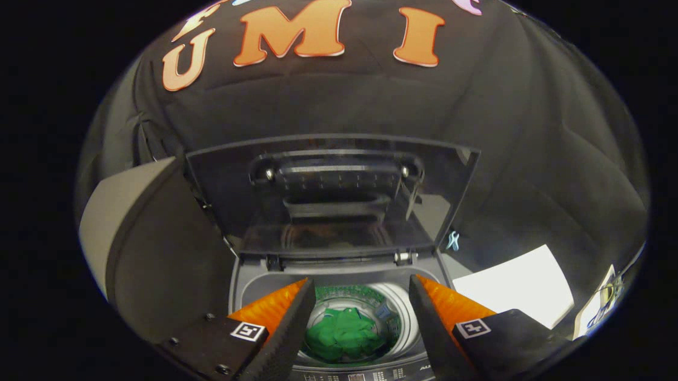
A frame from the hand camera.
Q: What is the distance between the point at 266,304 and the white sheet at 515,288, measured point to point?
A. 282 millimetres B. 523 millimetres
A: B
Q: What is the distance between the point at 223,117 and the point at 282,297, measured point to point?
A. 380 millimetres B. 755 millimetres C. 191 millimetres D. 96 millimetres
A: B
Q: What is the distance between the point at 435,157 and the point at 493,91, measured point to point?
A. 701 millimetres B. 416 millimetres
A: A
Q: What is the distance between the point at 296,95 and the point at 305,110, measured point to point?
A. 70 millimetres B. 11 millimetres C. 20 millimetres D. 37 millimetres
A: A
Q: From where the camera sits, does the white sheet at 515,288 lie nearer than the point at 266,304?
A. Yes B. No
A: B
